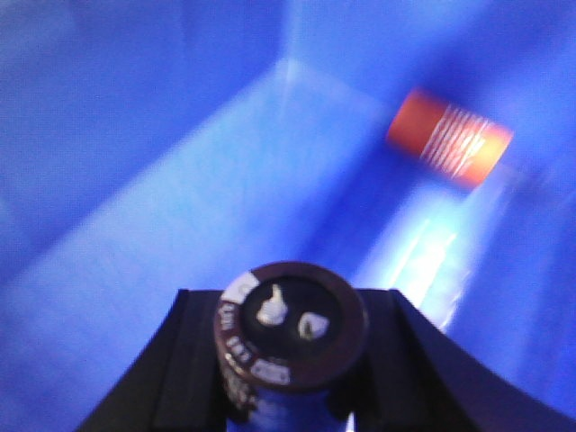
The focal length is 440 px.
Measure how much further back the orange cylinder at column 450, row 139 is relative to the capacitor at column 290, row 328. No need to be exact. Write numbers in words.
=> twenty-six centimetres
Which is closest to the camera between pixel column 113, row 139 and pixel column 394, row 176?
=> pixel column 113, row 139
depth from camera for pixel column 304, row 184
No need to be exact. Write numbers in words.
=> thirty-three centimetres
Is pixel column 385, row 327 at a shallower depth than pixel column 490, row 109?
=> yes
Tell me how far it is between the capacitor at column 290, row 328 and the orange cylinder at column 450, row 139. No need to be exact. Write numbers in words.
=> twenty-nine centimetres
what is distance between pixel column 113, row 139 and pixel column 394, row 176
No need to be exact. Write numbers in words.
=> twenty centimetres
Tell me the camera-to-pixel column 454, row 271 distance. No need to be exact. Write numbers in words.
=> thirty centimetres
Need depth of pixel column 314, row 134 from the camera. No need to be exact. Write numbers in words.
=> thirty-six centimetres
